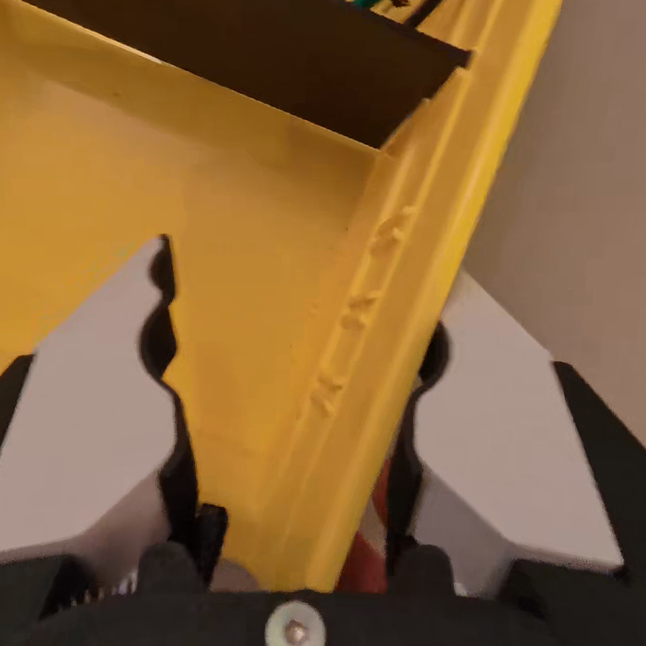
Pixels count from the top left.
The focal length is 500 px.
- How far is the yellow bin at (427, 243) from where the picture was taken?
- 10.8cm
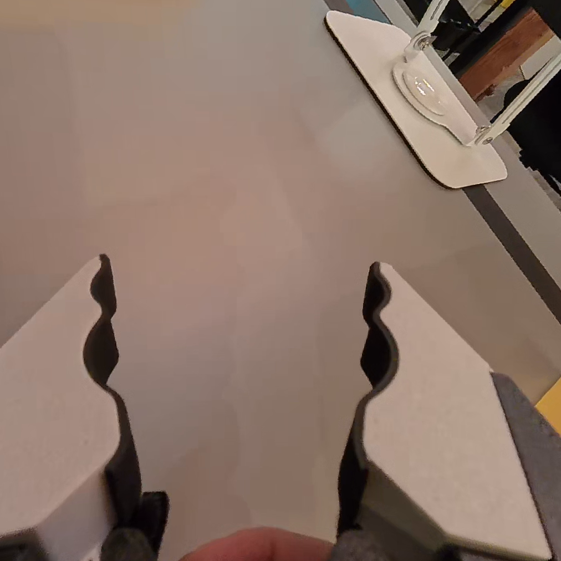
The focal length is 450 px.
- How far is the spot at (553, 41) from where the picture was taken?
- 323.3cm
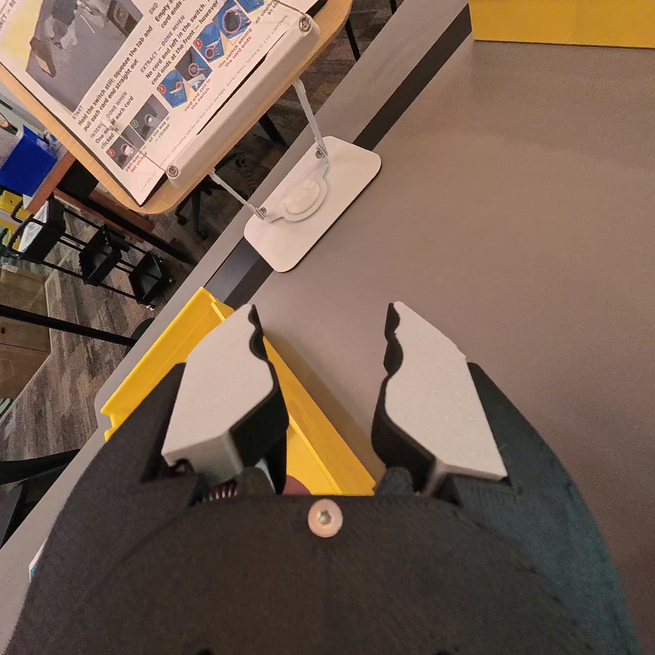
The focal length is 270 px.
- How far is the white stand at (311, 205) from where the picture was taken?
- 42.8cm
